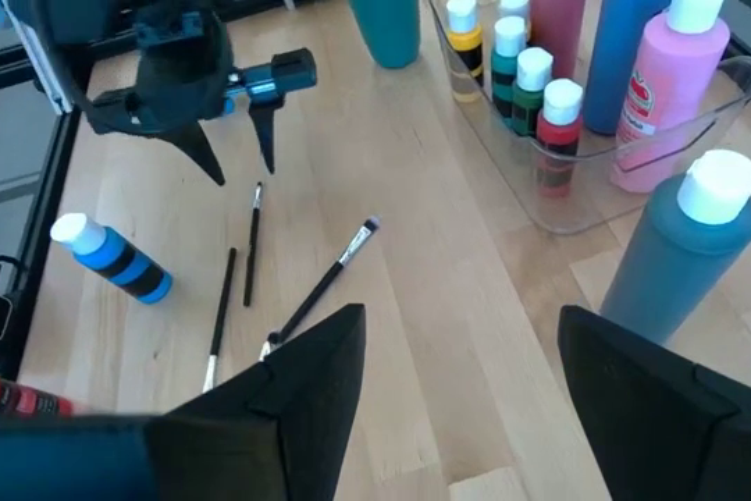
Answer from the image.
Input: If the small red paint bottle at pixel (558, 131) were knocked directly away from the pink bottle at pixel (684, 41), would it slide toward the right or left edge of the picture?
Output: left
Input: If the image's left-right axis were reversed, which side of the small red paint bottle at pixel (558, 131) would the pink bottle at pixel (684, 41) be on: right or left?
Output: left
